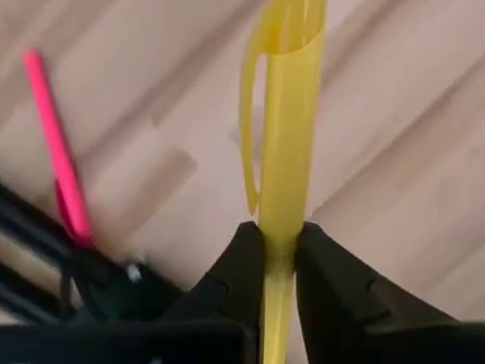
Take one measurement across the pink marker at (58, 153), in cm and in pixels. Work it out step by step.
True size ~ 13.8 cm
Opposite edges: (33, 50), (82, 246)
Apparent size = sqrt((82 - 33)**2 + (246 - 50)**2) = 202 px
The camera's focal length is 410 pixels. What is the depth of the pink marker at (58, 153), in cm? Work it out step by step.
Distance from the camera = focal length * true size / apparent size = 410 * 13.8 / 202 = 28.0 cm
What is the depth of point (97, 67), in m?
0.265
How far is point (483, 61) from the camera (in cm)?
29.7
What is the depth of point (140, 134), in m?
0.284
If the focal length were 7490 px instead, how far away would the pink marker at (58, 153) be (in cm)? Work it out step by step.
Distance from the camera = focal length * true size / apparent size = 7490 * 13.8 / 202 = 511.7 cm
